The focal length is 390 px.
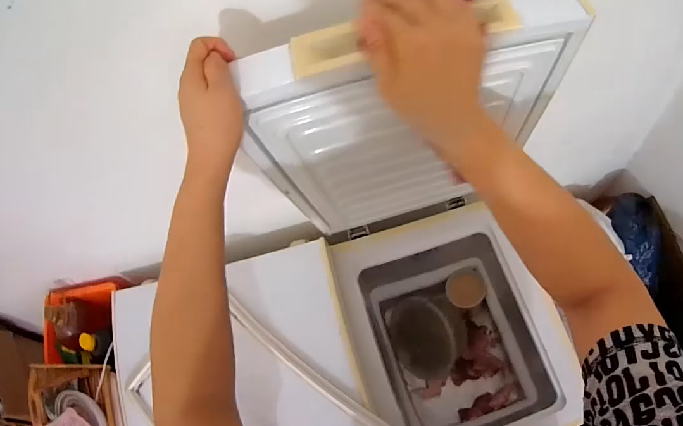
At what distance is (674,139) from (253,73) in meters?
0.99

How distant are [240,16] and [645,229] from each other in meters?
1.06

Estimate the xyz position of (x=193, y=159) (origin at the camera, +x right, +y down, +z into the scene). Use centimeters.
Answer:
(-12.9, -4.1, 31.6)

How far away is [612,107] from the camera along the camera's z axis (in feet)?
2.83

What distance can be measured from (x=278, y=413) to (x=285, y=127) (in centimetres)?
51.8

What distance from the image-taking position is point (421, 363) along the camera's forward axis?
1028 mm

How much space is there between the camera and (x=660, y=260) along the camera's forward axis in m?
0.78

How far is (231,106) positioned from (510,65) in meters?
0.27

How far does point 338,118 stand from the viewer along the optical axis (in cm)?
37.7

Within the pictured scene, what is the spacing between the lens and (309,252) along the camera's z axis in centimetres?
78.0

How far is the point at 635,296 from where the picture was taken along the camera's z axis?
0.843 feet

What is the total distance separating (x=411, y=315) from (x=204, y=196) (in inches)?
31.30

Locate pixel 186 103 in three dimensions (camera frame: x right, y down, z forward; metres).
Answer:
(-0.139, -0.089, 0.313)

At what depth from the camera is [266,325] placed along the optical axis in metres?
0.72

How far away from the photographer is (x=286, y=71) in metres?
0.33

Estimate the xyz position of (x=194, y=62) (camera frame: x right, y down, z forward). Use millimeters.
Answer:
(-138, -126, 314)

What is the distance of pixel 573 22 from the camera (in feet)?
0.97

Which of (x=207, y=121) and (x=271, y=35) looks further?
(x=271, y=35)

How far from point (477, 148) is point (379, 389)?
1.800ft
